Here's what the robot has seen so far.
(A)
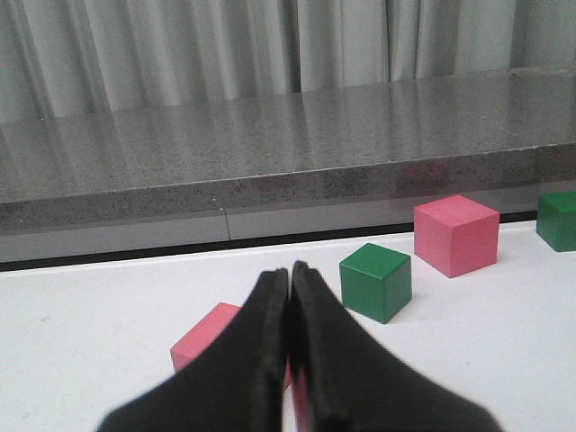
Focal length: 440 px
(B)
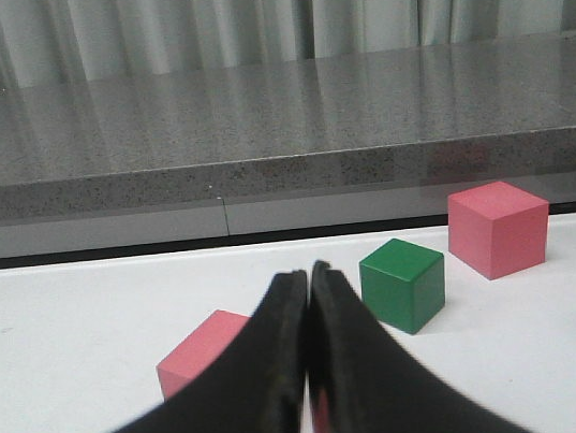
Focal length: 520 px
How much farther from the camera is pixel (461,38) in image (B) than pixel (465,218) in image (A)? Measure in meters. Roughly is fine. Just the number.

0.64

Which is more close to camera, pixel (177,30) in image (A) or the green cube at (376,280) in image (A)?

green cube at (376,280) in image (A)

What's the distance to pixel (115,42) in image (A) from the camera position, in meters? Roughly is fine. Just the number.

1.10

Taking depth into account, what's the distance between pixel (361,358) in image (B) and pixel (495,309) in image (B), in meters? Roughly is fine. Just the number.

0.38

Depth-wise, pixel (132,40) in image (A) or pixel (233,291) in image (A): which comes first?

pixel (233,291) in image (A)

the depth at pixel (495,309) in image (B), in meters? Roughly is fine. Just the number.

0.42

